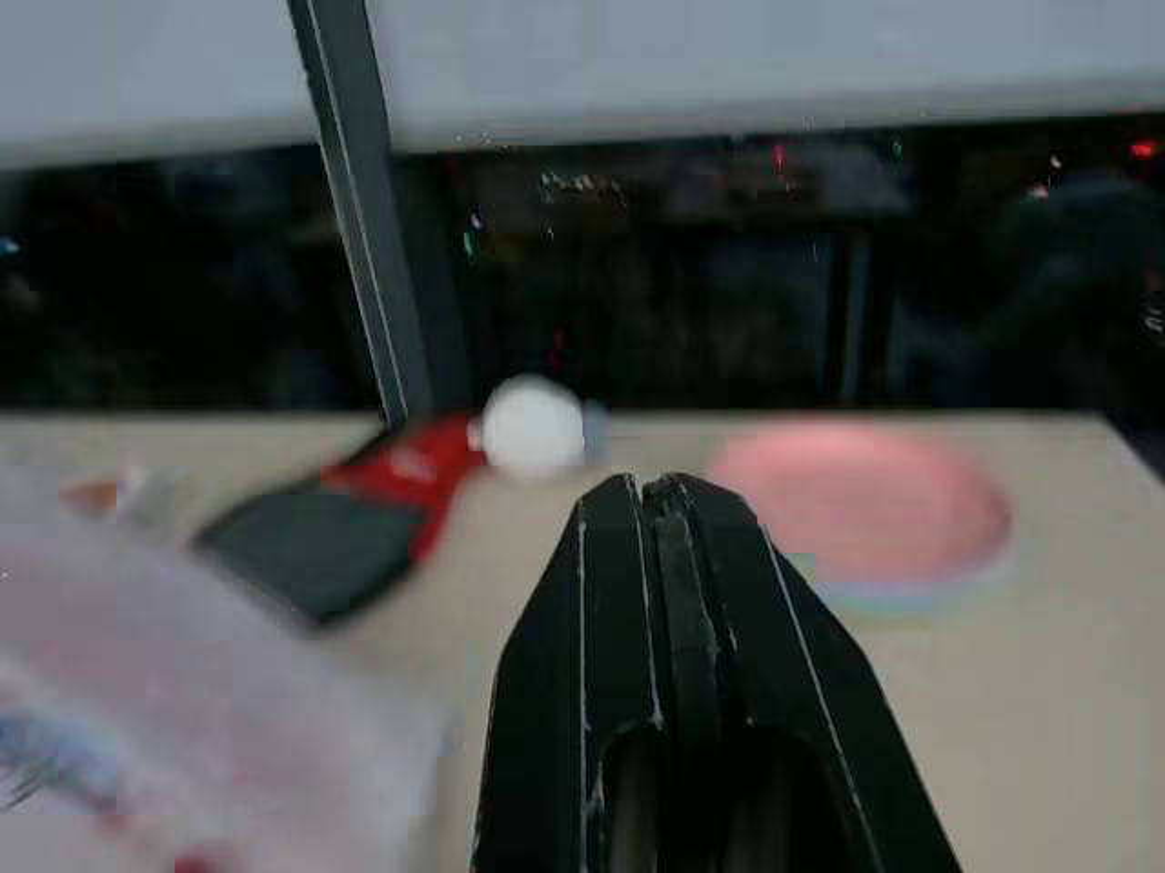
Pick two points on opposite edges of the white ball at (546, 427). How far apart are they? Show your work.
True span ≈ 8.1 cm
Edge pixels: (481, 427), (583, 427)
Span in the image = 583 − 481 = 102 px
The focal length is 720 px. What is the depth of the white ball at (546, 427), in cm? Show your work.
Distance from the camera = focal length × true span ÷ span in the image = 720 × 8.1 ÷ 102 = 57.2 cm
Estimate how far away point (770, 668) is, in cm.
6.1
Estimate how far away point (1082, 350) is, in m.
0.911
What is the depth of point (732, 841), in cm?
6.1
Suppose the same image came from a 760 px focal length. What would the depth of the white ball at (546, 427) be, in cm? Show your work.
Distance from the camera = focal length × true span ÷ span in the image = 760 × 8.1 ÷ 102 = 60.4 cm
